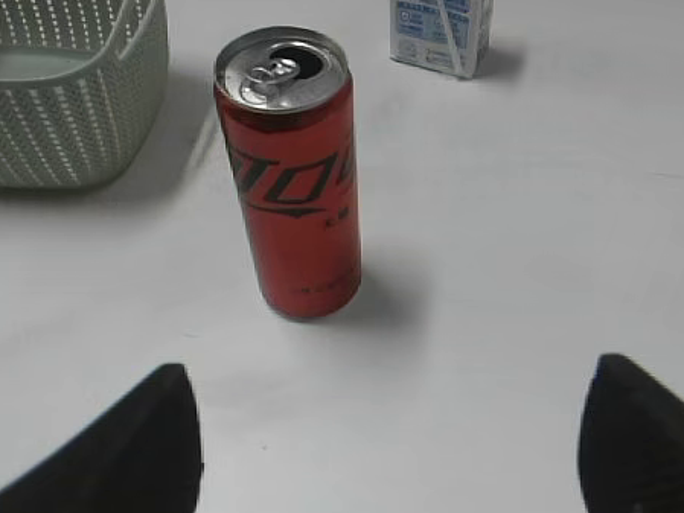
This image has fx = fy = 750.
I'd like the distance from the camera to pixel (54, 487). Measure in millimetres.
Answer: 85 mm
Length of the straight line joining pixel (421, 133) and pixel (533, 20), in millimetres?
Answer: 153 mm
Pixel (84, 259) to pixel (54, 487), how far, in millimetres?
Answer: 358 mm
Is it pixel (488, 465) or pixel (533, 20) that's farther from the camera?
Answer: pixel (533, 20)
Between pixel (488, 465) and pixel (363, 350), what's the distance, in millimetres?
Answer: 84 mm
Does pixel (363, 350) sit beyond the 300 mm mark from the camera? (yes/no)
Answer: yes
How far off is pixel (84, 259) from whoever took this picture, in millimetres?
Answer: 425 mm
